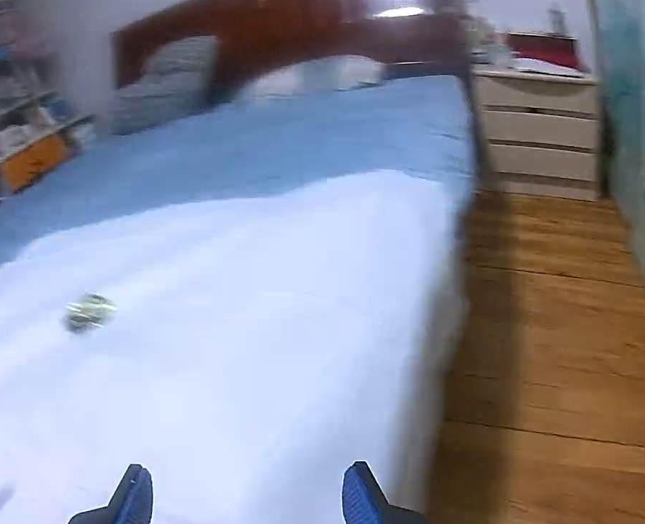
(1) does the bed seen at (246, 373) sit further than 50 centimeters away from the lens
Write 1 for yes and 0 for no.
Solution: 0
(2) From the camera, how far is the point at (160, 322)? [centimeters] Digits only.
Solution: 39.8
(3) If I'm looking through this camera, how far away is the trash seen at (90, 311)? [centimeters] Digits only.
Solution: 46.3
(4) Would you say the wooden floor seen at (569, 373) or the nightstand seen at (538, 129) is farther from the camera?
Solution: nightstand
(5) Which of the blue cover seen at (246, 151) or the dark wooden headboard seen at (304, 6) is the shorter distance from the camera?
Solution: blue cover
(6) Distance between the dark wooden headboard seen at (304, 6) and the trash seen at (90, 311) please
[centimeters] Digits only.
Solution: 195.0
